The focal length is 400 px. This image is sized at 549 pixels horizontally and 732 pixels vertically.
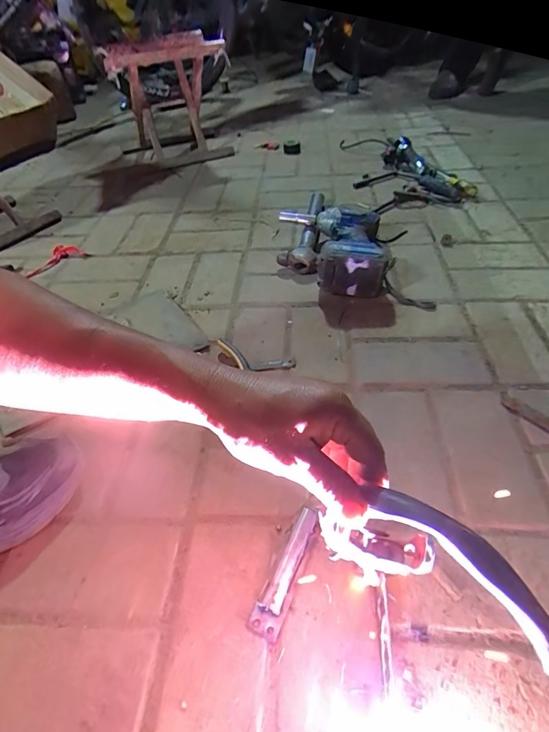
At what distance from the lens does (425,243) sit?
2.791 feet

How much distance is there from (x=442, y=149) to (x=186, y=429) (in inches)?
46.14

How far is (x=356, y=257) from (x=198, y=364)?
47.9 cm

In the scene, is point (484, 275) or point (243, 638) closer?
point (243, 638)

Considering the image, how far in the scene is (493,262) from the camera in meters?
0.758

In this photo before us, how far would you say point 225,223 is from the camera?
939 mm

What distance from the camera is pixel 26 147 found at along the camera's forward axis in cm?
135.0

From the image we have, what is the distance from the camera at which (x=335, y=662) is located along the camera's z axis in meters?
0.350

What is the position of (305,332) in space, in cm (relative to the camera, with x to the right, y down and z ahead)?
(5.2, -5.5, 66.3)

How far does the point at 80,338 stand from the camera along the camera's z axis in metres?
0.266

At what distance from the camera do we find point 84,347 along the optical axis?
0.262 metres

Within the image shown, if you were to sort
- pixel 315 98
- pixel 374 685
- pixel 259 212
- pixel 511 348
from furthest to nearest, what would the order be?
pixel 315 98 → pixel 259 212 → pixel 511 348 → pixel 374 685

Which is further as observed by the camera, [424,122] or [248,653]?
[424,122]

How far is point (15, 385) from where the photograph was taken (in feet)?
0.947

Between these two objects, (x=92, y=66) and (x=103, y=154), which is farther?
(x=92, y=66)

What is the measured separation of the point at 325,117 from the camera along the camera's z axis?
1.528m

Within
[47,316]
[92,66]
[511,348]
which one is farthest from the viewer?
[92,66]

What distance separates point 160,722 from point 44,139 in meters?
1.682

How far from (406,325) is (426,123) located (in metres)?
0.952

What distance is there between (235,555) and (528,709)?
27.6cm

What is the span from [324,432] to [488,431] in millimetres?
354

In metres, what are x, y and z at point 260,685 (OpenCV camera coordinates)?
(-0.012, 0.274, 0.342)

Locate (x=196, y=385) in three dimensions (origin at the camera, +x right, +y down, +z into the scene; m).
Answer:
(-0.048, 0.012, 0.245)
